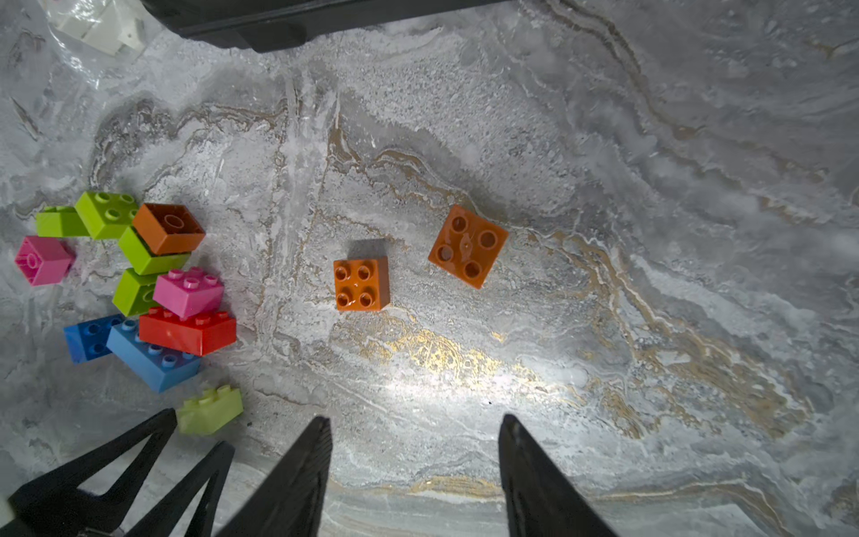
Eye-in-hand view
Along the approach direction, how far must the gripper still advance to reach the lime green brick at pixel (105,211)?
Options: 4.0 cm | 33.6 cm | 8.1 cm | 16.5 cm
16.5 cm

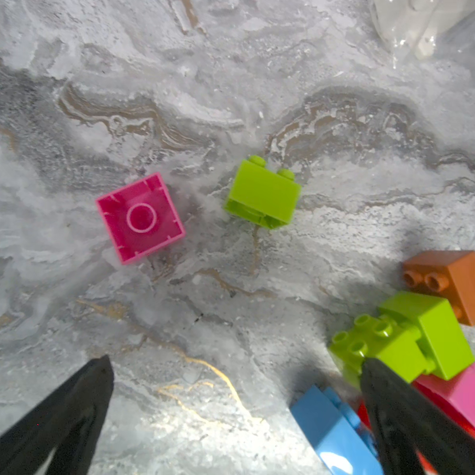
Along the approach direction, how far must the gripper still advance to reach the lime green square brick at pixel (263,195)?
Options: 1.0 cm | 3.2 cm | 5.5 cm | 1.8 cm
5.5 cm

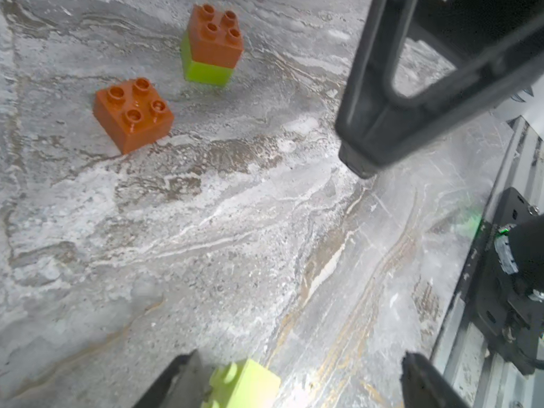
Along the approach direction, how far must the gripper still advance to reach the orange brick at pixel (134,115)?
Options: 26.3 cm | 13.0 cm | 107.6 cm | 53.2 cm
13.0 cm

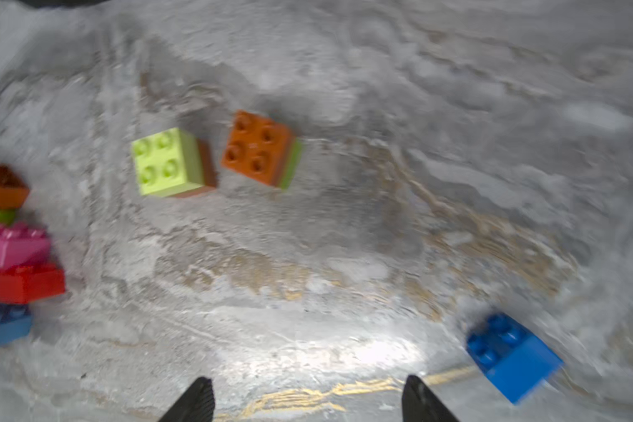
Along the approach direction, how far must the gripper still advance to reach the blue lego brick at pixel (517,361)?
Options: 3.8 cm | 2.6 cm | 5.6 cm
3.8 cm

